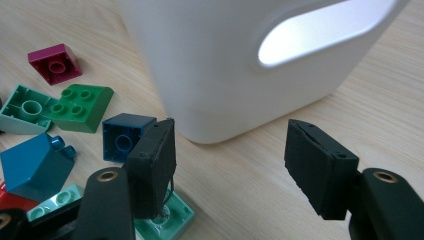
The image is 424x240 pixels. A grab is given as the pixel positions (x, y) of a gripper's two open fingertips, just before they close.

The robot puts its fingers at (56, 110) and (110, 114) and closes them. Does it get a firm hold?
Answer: Yes

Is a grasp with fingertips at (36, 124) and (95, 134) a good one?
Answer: No

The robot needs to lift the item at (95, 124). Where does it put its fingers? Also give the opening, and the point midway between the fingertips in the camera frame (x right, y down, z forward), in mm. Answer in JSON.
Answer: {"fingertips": [[76, 137], [105, 82]], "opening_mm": 61, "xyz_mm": [-107, -12, 195]}

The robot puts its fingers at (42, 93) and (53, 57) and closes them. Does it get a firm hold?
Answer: Yes

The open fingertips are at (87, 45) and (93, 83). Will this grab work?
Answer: No

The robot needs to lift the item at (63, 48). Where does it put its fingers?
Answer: [[23, 82], [95, 55]]

